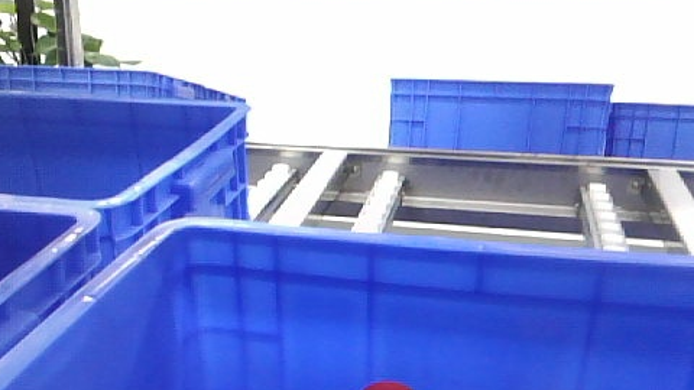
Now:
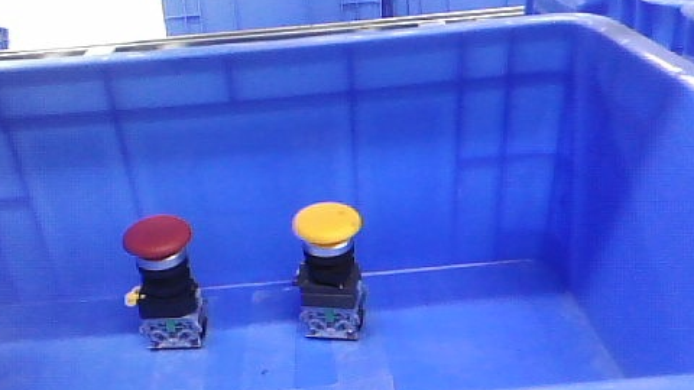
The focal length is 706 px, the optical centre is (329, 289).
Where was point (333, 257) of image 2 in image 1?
out of view
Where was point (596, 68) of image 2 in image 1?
out of view
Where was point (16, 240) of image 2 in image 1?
[260, 366]
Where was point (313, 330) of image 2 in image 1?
out of view
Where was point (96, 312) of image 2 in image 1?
out of view
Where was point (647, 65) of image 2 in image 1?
out of view
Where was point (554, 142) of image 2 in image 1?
out of view
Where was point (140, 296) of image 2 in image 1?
out of view
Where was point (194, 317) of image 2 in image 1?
out of view
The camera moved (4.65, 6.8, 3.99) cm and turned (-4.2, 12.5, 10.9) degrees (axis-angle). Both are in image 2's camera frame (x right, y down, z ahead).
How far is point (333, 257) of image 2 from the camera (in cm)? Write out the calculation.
Match in image 1: out of view, so can't triangulate
Depth by eye ≈ 38.5 cm
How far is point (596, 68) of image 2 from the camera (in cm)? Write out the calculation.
Match in image 1: out of view, so can't triangulate
Depth by eye ≈ 38.0 cm
